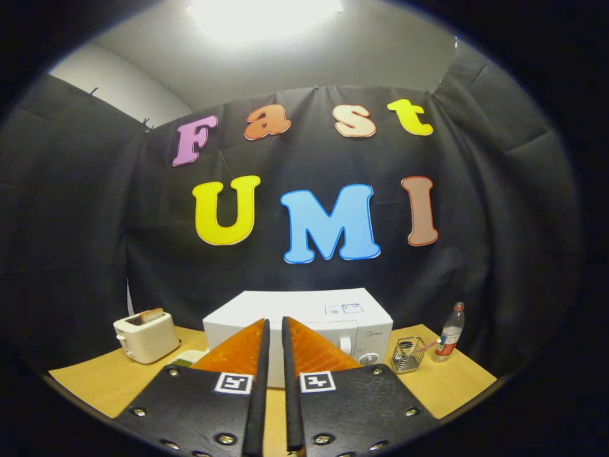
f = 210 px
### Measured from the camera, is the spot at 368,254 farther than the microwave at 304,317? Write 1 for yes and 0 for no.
1

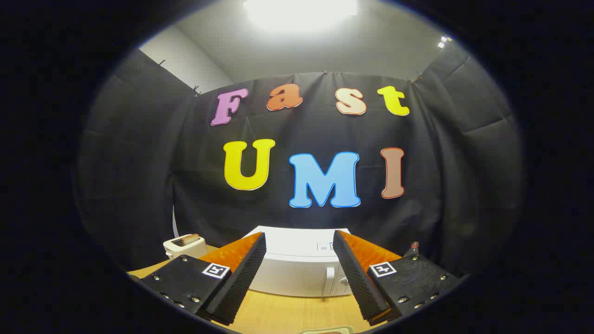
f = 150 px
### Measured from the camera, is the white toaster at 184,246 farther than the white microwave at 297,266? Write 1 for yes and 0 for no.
1

